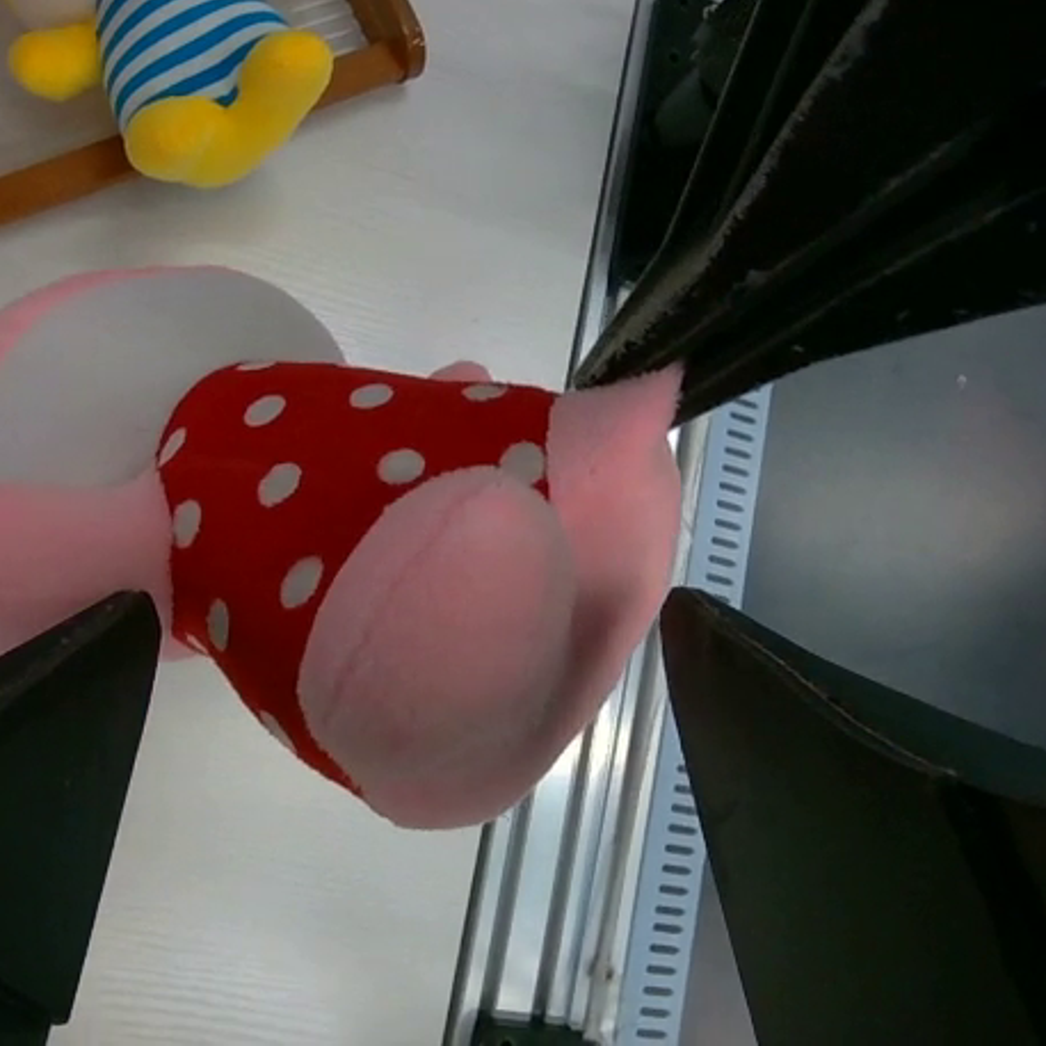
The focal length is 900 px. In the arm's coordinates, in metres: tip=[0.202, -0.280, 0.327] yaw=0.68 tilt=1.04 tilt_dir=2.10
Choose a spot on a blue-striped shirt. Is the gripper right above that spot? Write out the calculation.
Blue-striped shirt: at (183, 19)
Spot straight below the gripper: (405, 614)
Offset right in the image ≈ -0.046 m
Offset up in the image ≈ 0.253 m
Image right, in the arm's axes = (cos(yaw), sin(yaw)) = (cos(0.68), sin(0.68)) = (0.778, 0.629)
Image up, in the arm's axes = (-sin(yaw), cos(yaw)) = (-0.629, 0.778)
Move = offset right · image right + offset up · image up = -0.046 · (0.778, 0.629) + 0.253 · (-0.629, 0.778) = (-0.195, 0.168) m
New position = tip + move = (0.202, -0.280) + (-0.195, 0.168) = (0.007, -0.112) m
Length of the move = √((-0.195)² + 0.168²) = 0.257 m
Lined up (within 0.02 m)? 0.257 ≥ 0.02, so no
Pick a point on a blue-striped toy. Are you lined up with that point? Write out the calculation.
Blue-striped toy: at (208, 76)
Spot straight below the gripper: (405, 614)
Offset right in the image ≈ -0.035 m
Offset up in the image ≈ 0.233 m
Image right, in the arm's axes = (cos(yaw), sin(yaw)) = (cos(0.68), sin(0.68)) = (0.778, 0.629)
Image up, in the arm's axes = (-sin(yaw), cos(yaw)) = (-0.629, 0.778)
Move = offset right · image right + offset up · image up = -0.035 · (0.778, 0.629) + 0.233 · (-0.629, 0.778) = (-0.174, 0.159) m
New position = tip + move = (0.202, -0.280) + (-0.174, 0.159) = (0.028, -0.121) m
Length of the move = √((-0.174)² + 0.159²) = 0.236 m
Lined up (within 0.02 m)? 0.236 ≥ 0.02, so no
